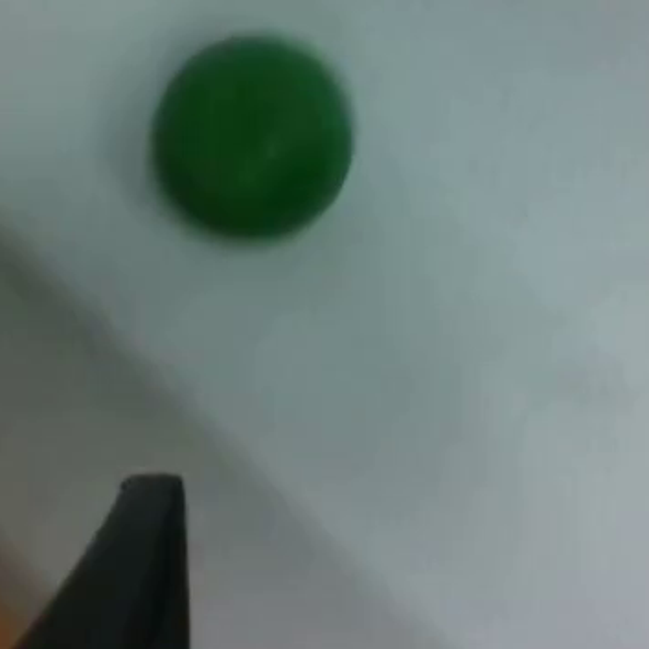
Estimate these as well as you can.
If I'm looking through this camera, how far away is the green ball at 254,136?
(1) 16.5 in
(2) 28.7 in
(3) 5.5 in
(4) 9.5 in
4

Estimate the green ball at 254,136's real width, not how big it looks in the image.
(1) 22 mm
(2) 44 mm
2

